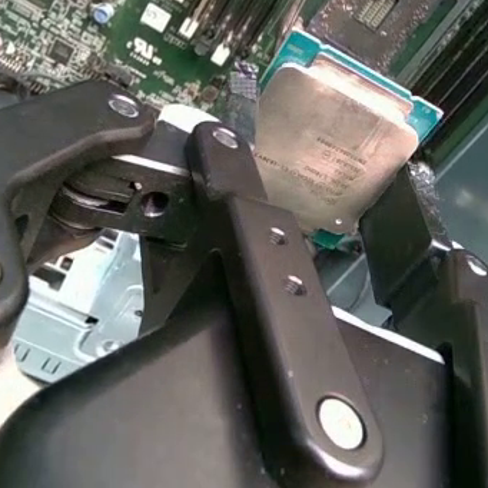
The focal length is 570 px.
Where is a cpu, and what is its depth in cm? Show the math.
Position in the image: (339, 136)
Endpoints: (258, 93), (389, 181)
Size in pixels = sqrt((389 - 258)^2 + (181 - 93)^2) = 158 px
Physical size: about 4.2 cm
Depth = focal length * physical size / size in pixels = 570 * 4.2 / 158 = 15.2 cm
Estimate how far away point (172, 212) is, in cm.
10.6
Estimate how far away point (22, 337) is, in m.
0.320
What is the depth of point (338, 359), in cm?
7.0
